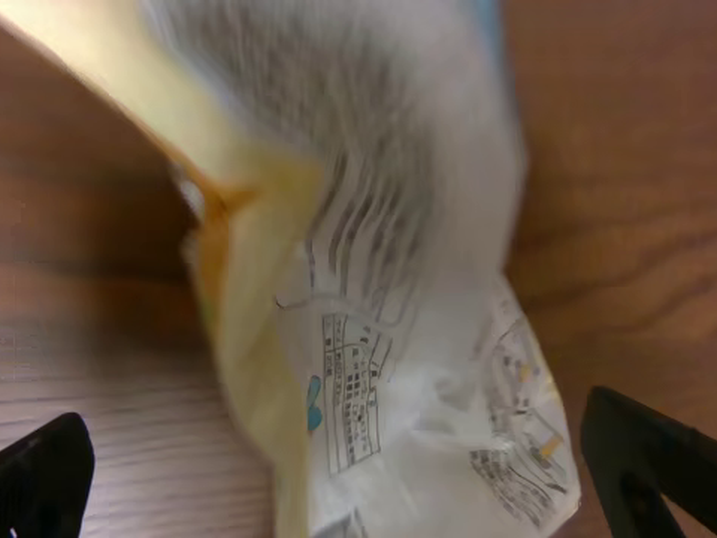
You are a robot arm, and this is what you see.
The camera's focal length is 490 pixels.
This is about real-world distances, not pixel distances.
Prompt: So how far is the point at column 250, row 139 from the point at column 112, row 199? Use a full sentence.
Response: The distance separating the point at column 250, row 139 and the point at column 112, row 199 is roughly 1.7 inches.

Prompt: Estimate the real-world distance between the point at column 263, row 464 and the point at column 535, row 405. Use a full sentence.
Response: The actual distance between the point at column 263, row 464 and the point at column 535, row 405 is close to 3.8 inches.

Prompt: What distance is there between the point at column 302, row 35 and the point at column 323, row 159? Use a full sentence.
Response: distance from the point at column 302, row 35 to the point at column 323, row 159 is roughly 1.5 inches

